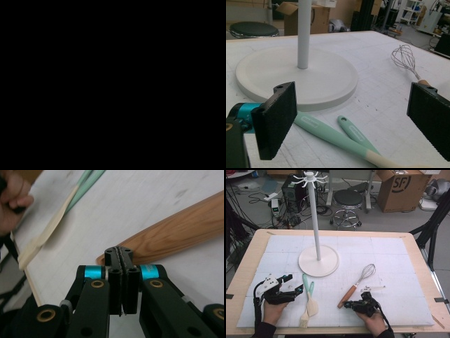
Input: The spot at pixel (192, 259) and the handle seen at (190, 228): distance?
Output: About 3.0 centimetres
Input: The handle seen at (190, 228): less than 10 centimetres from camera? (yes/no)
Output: Yes
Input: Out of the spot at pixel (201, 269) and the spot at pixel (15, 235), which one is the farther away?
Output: The spot at pixel (15, 235)
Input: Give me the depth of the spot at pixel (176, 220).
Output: About 8.5 centimetres
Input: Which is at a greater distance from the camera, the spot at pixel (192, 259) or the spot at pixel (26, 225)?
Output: The spot at pixel (26, 225)
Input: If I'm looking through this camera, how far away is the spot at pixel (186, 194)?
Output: About 12.7 centimetres
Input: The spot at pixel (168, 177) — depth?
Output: About 14.7 centimetres
